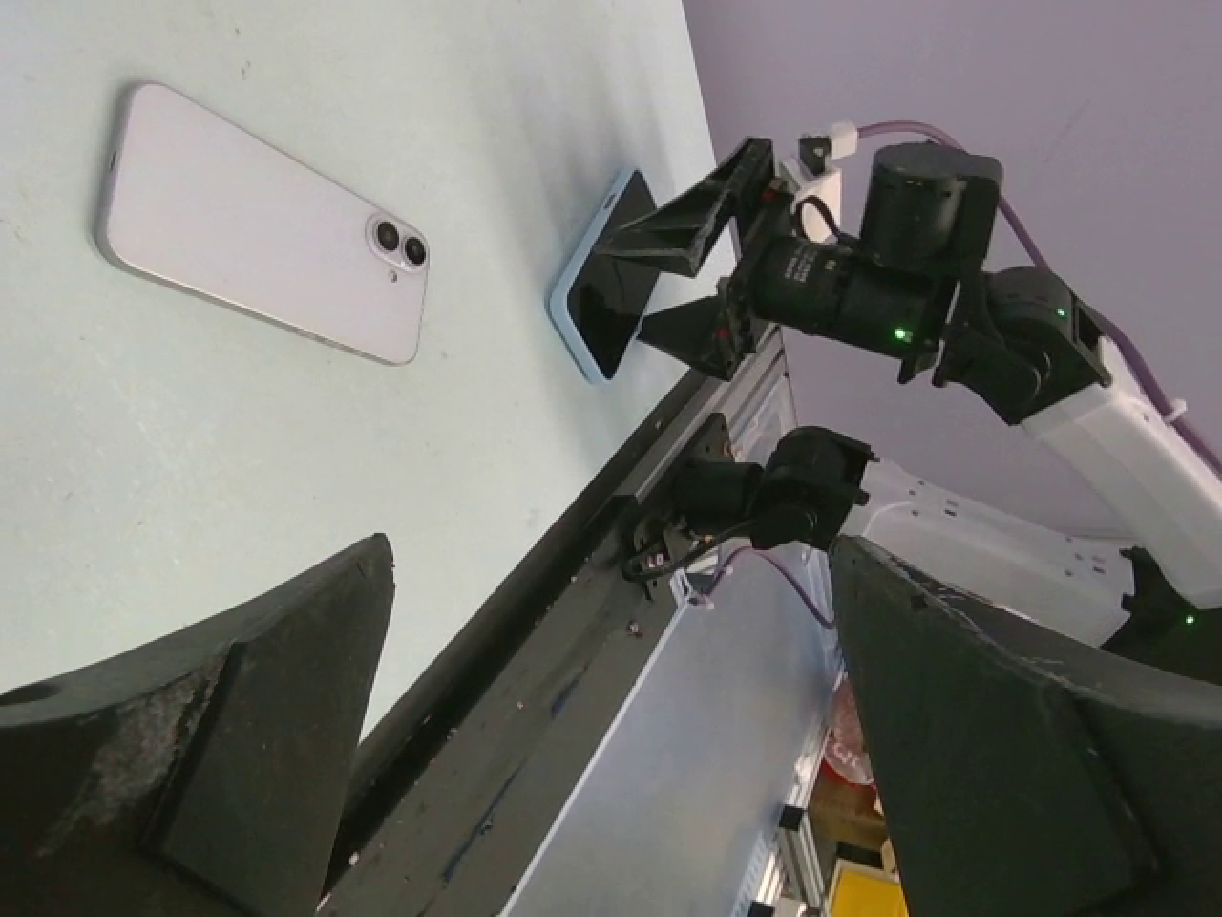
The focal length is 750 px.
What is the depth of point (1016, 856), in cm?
7.9
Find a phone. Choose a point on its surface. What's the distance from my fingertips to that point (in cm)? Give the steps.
Where the fingertips would meet: at (608, 553), depth ~ 14.9 cm
Phone: at (218, 218), depth ~ 29.2 cm
Forward = object depth - fingertip depth = 29.2 - 14.9 = 14.3 cm
Right of the fingertips ~ -15.6 cm
Down from the fingertips ~ -11.5 cm
Total distance = sqrt(forward**2 + right**2 + down**2) = sqrt(14.3**2 + (-15.6)**2 + (-11.5)**2) = 24.1 cm
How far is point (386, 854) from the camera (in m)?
0.363
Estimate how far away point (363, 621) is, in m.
0.132
